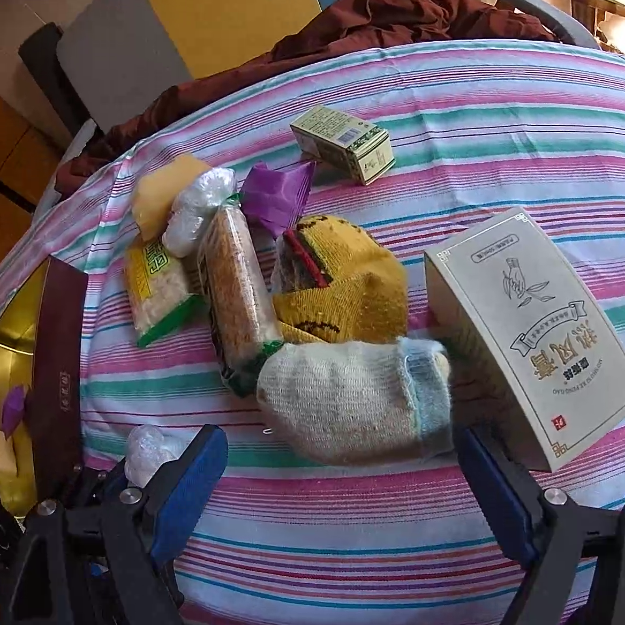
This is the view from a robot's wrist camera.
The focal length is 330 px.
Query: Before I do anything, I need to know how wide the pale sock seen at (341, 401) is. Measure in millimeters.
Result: 47 mm.
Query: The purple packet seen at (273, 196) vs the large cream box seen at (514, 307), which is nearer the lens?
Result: The large cream box.
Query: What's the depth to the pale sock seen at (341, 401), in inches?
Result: 4.4 in.
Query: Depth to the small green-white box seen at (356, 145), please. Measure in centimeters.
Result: 17.5 cm.
